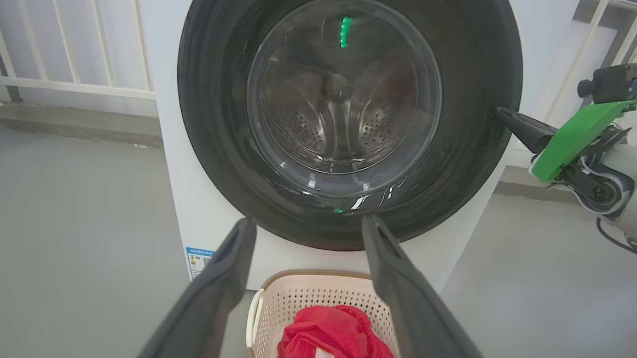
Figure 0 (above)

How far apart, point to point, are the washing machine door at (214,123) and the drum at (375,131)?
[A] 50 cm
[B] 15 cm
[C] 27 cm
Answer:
C
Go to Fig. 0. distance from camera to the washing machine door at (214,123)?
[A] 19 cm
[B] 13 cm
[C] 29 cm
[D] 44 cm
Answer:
D
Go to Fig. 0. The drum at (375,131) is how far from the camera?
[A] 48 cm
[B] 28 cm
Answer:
A
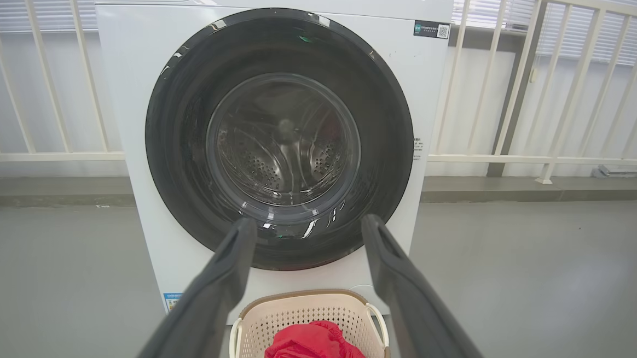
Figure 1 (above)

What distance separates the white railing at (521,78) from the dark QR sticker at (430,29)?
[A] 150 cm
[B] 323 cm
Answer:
A
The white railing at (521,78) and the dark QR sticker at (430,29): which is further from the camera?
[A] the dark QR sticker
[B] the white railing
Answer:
B
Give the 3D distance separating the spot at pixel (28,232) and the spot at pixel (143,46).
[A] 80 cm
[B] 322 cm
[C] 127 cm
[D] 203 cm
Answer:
C
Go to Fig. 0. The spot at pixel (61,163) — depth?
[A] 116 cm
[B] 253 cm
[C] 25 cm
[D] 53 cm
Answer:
A
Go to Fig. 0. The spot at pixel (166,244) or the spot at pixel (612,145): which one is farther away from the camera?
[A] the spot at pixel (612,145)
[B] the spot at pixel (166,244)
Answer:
B
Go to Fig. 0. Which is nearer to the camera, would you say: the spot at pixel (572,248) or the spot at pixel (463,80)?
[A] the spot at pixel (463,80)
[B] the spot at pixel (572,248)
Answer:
A
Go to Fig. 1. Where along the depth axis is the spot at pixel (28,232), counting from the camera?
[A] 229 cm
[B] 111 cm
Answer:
B
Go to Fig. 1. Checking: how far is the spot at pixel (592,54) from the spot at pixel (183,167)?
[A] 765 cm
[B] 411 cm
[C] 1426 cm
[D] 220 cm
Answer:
D
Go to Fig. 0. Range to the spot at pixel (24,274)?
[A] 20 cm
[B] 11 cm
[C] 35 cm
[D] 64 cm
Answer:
D
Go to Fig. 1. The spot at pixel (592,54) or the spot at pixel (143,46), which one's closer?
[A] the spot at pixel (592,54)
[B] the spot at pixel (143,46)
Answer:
B
